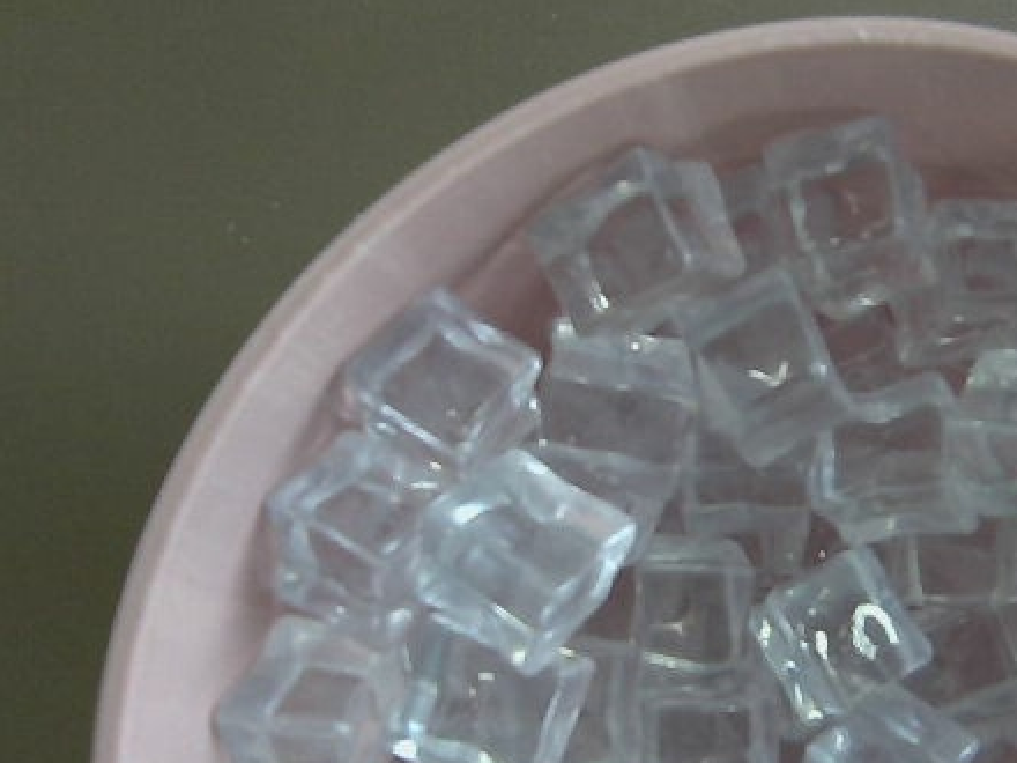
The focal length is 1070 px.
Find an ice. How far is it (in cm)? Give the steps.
Location: (306, 717)
Edge pixels: (218, 705), (387, 743)
Apparent size = √((387 - 218)² + (743 - 705)²) = 173 px
Physical size ≈ 2.6 cm
Depth = focal length · physical size / apparent size = 1070 · 2.6 / 173 = 16.1 cm
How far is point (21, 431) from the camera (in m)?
0.21
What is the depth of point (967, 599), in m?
0.19
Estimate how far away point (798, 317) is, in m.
0.17
